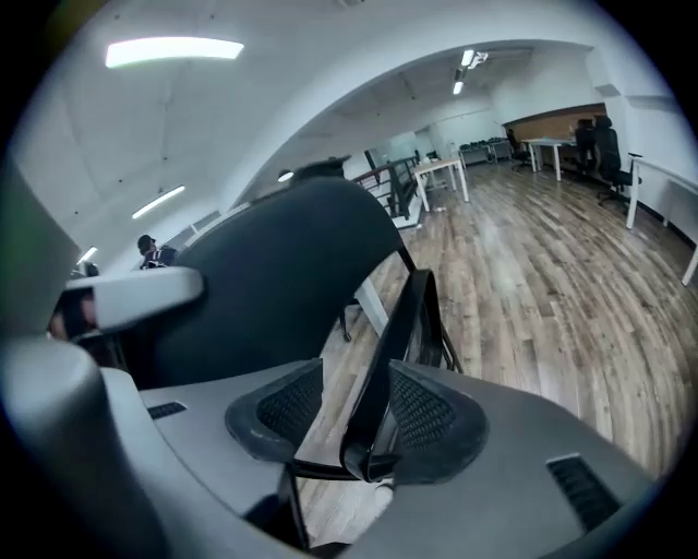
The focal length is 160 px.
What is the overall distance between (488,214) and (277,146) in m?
3.526

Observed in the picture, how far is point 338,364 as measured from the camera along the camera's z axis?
110.4cm

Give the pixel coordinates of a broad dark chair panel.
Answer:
(274, 272)

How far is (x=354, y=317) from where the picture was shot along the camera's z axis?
4.667 feet

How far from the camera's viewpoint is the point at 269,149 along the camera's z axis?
2.394 meters

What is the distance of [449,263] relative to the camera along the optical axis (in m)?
1.395

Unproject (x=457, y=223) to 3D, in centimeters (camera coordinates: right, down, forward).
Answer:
(139.0, -72.9, 191.6)

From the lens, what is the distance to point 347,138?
15.950 ft

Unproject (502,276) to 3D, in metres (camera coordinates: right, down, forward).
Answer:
(1.134, -0.010, 0.997)

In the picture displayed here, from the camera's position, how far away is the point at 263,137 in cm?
226.6

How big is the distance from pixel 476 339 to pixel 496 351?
0.452ft

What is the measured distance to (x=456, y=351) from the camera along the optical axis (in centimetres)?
80.2

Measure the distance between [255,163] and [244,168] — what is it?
0.435 m

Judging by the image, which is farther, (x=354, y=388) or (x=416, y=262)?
(x=416, y=262)

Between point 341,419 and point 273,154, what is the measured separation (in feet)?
12.455

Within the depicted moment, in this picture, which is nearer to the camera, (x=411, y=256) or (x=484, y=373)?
(x=484, y=373)

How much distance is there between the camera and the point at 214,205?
3560mm

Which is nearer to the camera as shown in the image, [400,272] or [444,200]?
[400,272]

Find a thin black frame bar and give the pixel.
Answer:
(401, 322)
